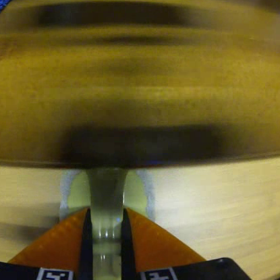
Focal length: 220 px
<question>the depth at the countertop at (143, 74)? Reply in plain English.</question>
<answer>Looks like 0.084 metres.</answer>
<question>Under 0.11 metres from the camera, pixel (223, 182)? Write 1 for yes and 0 for no.</question>
<answer>0</answer>
<question>Of pixel (213, 34) and pixel (8, 107), which is a longer way from the camera? Reply in plain English.</question>
<answer>Pixel (213, 34) lies farther out.</answer>
<question>Estimate how far from the lens pixel (239, 116) is. Reply in plain English.</question>
<answer>It's 0.083 metres away.</answer>
<question>how far away is pixel (32, 41) from the countertop at (143, 74)
Reply in plain English.</question>
<answer>Around 0.057 metres, point to point.</answer>
<question>How much distance lies between pixel (239, 116) and pixel (265, 55), point to point? Reply in plain English.</question>
<answer>Looks like 0.050 metres.</answer>
<question>What's the depth to pixel (265, 55)? Reply in plain English.</question>
<answer>Close to 0.096 metres.</answer>
<question>Find the distance between pixel (173, 57) and the camera. Reply in plain English.</question>
<answer>0.088 metres.</answer>
